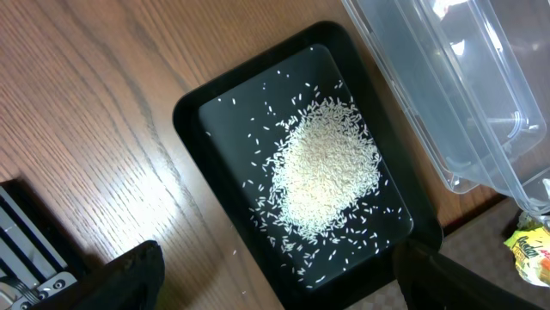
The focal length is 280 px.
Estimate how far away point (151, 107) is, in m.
0.29
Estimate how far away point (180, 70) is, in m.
0.29
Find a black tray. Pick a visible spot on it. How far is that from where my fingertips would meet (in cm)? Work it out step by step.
Where the fingertips would meet: at (274, 254), depth: about 9.5 cm
Black tray: at (315, 56), depth: about 30.0 cm
Ahead = object depth - fingertip depth = 30.0 - 9.5 = 20.5 cm
Right of the fingertips: about 4.3 cm
Down from the fingertips: about -14.0 cm
Total distance = sqrt(ahead^2 + right^2 + down^2) = sqrt(20.5^2 + 4.3^2 + (-14.0)^2) = 25.2 cm
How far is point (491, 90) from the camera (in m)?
0.32
